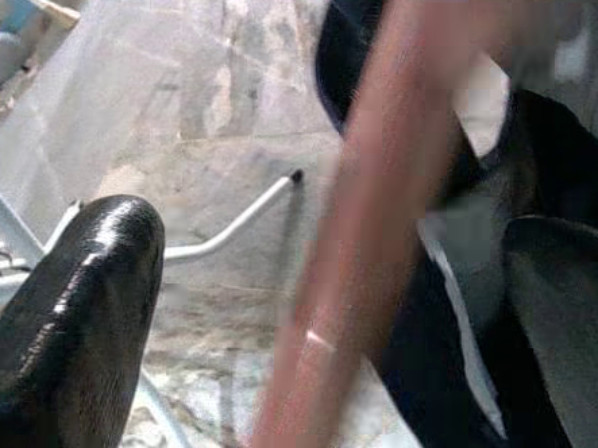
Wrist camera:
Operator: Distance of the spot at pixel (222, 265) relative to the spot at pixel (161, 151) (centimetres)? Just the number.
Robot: 34.4
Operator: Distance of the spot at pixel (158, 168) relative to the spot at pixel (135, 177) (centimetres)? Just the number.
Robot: 6.2
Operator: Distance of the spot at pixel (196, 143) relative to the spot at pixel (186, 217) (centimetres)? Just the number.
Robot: 17.3
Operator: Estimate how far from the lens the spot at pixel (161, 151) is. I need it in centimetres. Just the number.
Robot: 119.2
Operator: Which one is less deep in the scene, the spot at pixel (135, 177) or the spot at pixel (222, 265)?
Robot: spot at pixel (222, 265)
